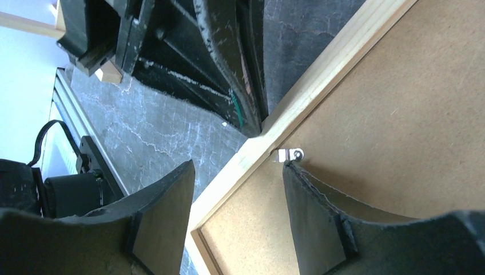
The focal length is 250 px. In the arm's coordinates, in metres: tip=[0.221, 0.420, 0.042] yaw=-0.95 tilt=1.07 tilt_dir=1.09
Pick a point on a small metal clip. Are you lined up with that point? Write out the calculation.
Small metal clip: at (283, 154)
Where the gripper would land if lowered straight down: (253, 164)
Error right in the image ≈ 0.018 m
Error up in the image ≈ 0.006 m
Image right, in the arm's axes = (cos(yaw), sin(yaw)) = (cos(-0.95), sin(-0.95)) = (0.582, -0.813)
Image up, in the arm's axes = (-sin(yaw), cos(yaw)) = (0.813, 0.582)
Move = error right × image right + error up × image up = 0.018 × (0.582, -0.813) + 0.006 × (0.813, 0.582) = (0.015, -0.011) m
New position = tip + move = (0.221, 0.420) + (0.015, -0.011) = (0.236, 0.409) m
Length of the move = √(0.015² + (-0.011)²) = 0.019 m
Lined up (within 0.02 m)? 0.019 < 0.02, so yes
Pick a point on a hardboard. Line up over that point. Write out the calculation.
Hardboard: at (389, 138)
Where the gripper would land if lowered straight down: (253, 164)
Error right in the image ≈ 0.076 m
Error up in the image ≈ 0.016 m
Image right, in the arm's axes = (cos(yaw), sin(yaw)) = (cos(-0.95), sin(-0.95)) = (0.582, -0.813)
Image up, in the arm's axes = (-sin(yaw), cos(yaw)) = (0.813, 0.582)
Move = error right × image right + error up × image up = 0.076 × (0.582, -0.813) + 0.016 × (0.813, 0.582) = (0.057, -0.052) m
New position = tip + move = (0.221, 0.420) + (0.057, -0.052) = (0.278, 0.368) m
Length of the move = √(0.057² + (-0.052)²) = 0.077 m
Lined up to begin with (within 0.02 m)? 0.077 ≥ 0.02, so no
